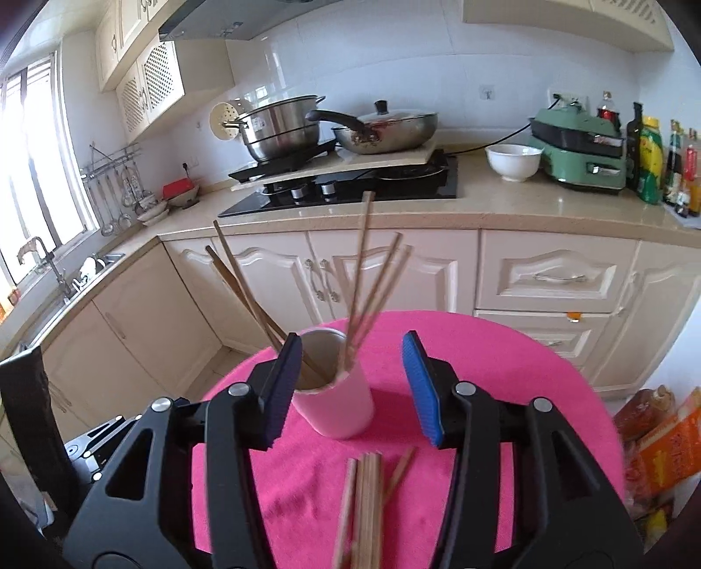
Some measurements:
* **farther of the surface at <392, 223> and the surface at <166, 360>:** the surface at <166, 360>
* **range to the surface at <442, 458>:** 22 cm
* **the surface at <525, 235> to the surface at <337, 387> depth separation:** 24 cm
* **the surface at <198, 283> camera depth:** 106 cm
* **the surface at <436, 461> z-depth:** 22 cm
